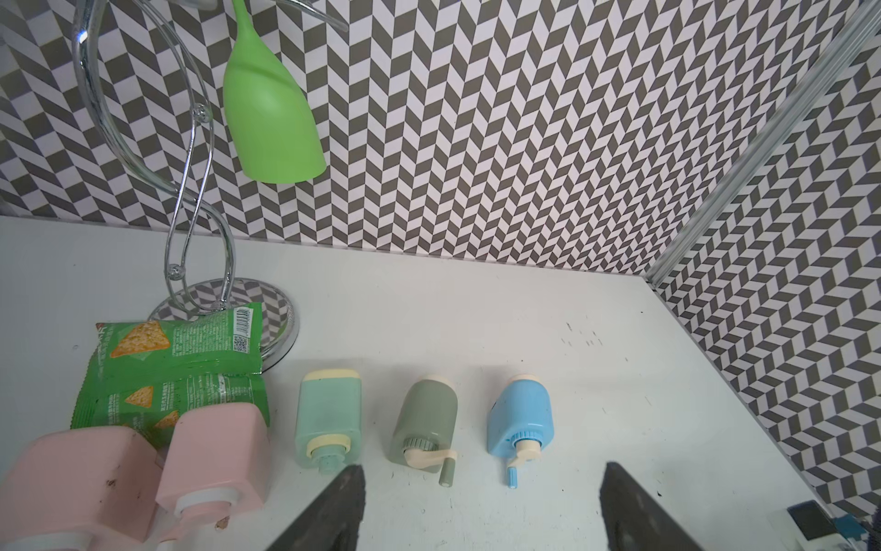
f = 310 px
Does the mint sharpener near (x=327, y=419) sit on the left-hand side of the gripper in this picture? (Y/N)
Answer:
Y
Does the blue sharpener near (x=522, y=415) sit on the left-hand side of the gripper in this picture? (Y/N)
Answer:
N
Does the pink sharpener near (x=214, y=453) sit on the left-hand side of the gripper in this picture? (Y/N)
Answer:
Y
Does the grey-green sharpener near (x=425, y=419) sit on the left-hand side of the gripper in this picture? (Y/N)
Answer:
Y
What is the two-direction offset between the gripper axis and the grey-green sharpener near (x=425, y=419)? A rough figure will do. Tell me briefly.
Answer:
Shift 2 inches left and 6 inches down.
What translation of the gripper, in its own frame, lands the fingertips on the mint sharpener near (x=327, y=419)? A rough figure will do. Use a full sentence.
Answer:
The gripper should go 5 inches left, 5 inches down and 5 inches forward.
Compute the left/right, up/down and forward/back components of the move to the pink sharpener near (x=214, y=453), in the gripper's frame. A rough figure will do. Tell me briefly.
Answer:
You'd move 8 inches left, 5 inches down and 4 inches forward.
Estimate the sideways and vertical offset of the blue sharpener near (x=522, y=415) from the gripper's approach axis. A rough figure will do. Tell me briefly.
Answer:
You'd move 2 inches right and 7 inches down.
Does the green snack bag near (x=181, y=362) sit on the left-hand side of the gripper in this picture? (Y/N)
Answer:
Y
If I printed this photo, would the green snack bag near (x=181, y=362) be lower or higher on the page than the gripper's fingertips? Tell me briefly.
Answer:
The green snack bag near (x=181, y=362) is higher in the photo.
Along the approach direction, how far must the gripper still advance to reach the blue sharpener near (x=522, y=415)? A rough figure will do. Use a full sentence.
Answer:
The forward offset of the blue sharpener near (x=522, y=415) from the gripper's fingertips along the gripper's axis is 7 inches.
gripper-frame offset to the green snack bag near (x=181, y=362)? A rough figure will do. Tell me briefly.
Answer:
You'd move 10 inches left, 4 inches down and 7 inches forward.
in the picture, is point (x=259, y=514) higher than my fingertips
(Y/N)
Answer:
N.
